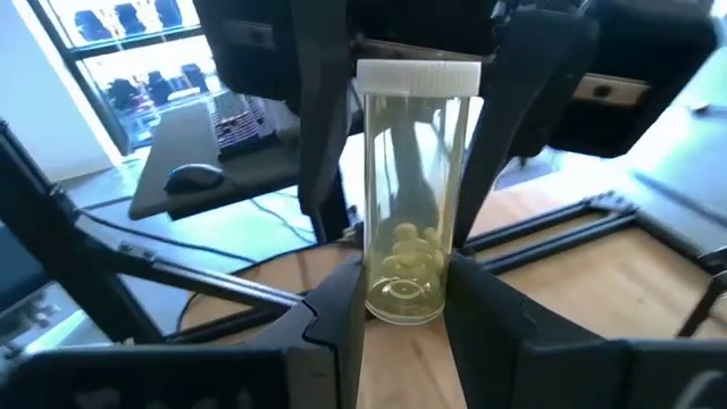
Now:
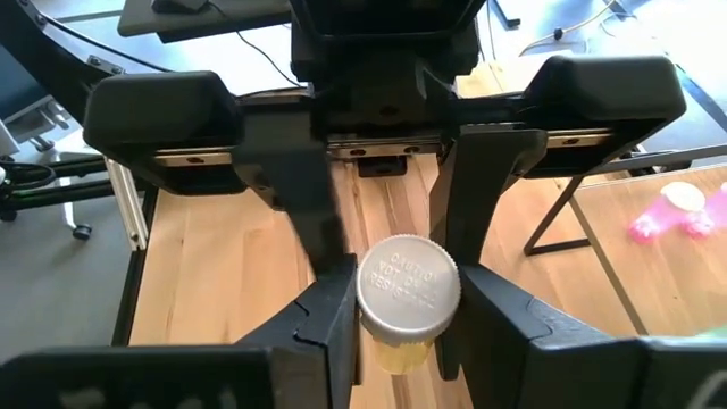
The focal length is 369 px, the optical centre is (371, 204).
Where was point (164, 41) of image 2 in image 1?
[174, 218]
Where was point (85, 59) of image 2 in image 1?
[116, 246]
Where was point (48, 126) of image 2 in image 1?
[23, 328]
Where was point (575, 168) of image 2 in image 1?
moved
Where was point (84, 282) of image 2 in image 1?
out of view
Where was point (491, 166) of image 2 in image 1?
moved
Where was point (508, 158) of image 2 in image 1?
moved
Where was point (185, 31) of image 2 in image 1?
[197, 206]
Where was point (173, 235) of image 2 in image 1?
out of view
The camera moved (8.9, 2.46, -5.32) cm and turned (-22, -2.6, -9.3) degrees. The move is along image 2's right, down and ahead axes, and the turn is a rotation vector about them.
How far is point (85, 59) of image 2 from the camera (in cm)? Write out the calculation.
Match in image 1: (116, 246)
Lens distortion: small
With the camera's turn undone = (116, 246) rotated by (22, 2.6, 9.3) degrees = (136, 61)
Parallax in x = 136 - 85 = 51 px
Pixels from centre = 136 - 371 = -235 px
Depth = (focal length * move right - pixels from centre * move ahead) / parallax = (369 * 8.9 - (-235) * (-5.32)) / 51 = (3284.1 - 1250.2) / 51 = 2033.9 / 51 = 39.9 cm
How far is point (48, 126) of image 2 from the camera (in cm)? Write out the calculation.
Match in image 1: (23, 328)
Lens distortion: small
With the camera's turn undone = (23, 328) rotated by (22, 2.6, 9.3) degrees = (57, 128)
Parallax in x = 57 - 48 = 9 px, too small to triangulate
Estimated depth: about 132.2 cm
